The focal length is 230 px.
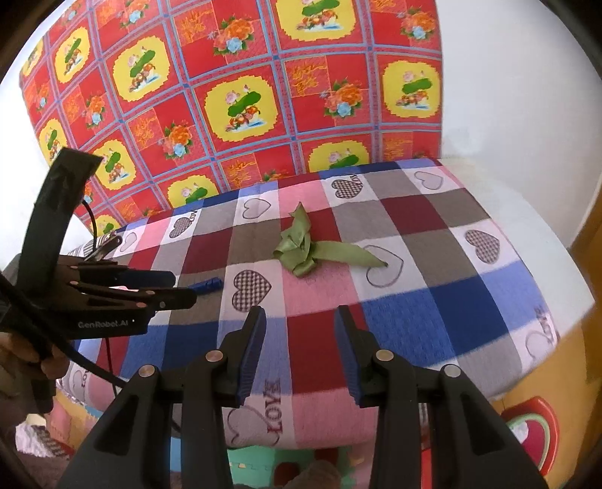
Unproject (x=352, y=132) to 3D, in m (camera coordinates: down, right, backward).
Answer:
(-0.208, 0.089, -0.357)

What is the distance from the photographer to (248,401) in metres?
0.168

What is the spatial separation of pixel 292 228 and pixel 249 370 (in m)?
0.218

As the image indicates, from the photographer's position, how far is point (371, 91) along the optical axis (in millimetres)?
300

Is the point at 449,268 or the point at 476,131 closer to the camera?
the point at 449,268

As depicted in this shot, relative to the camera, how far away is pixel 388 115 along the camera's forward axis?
330 mm

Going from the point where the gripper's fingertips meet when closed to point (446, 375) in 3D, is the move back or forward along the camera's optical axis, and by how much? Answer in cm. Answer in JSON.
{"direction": "back", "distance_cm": 6.8}

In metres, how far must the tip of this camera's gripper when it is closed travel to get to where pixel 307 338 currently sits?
0.085

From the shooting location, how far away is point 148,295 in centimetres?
13.6

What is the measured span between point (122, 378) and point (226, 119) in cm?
40.7

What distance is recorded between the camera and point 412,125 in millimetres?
341

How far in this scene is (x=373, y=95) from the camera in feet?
1.001

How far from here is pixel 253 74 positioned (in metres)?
0.272

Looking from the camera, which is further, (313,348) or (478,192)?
(478,192)

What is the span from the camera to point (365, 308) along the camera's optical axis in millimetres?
210

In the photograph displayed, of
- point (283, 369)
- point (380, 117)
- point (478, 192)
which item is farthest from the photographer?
point (380, 117)

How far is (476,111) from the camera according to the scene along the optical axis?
301 mm

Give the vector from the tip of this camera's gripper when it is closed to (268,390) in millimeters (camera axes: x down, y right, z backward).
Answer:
(82, -30, -44)

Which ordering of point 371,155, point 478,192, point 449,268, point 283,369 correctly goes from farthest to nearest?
point 371,155, point 478,192, point 449,268, point 283,369

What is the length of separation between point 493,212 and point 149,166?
601mm

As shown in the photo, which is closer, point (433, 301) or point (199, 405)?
point (199, 405)

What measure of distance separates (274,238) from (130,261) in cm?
28.4

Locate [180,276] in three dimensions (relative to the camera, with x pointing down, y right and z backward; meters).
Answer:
(0.034, -0.168, -0.289)

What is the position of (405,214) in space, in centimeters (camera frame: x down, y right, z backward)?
(-5.1, 13.8, -28.5)

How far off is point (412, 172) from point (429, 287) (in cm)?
23.4

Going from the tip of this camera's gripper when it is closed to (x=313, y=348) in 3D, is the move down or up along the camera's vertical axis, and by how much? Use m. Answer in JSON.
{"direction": "down", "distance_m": 0.049}

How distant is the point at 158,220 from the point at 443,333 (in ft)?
1.668
